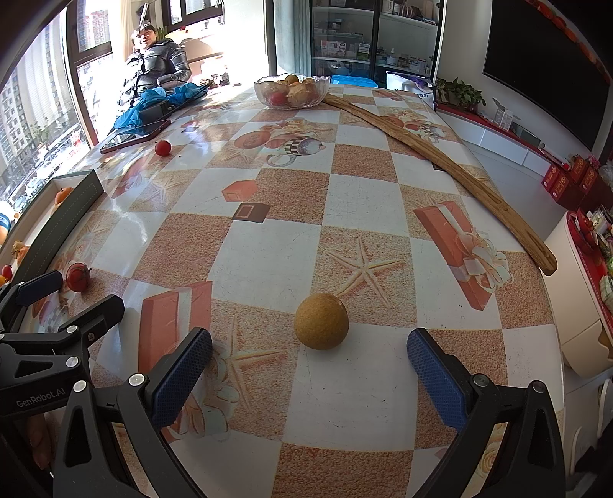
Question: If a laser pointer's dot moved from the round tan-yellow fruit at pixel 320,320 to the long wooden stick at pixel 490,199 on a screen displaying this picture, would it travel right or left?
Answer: Right.

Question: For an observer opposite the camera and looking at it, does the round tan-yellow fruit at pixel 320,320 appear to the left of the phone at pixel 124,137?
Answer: Yes.

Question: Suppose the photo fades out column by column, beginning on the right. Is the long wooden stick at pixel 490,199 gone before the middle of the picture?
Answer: Yes.

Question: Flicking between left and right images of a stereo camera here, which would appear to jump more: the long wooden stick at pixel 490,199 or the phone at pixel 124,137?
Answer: The long wooden stick.

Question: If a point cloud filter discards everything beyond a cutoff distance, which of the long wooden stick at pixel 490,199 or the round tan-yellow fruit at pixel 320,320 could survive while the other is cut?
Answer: The round tan-yellow fruit.

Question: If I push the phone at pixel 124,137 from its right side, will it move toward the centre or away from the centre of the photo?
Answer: Away from the centre.

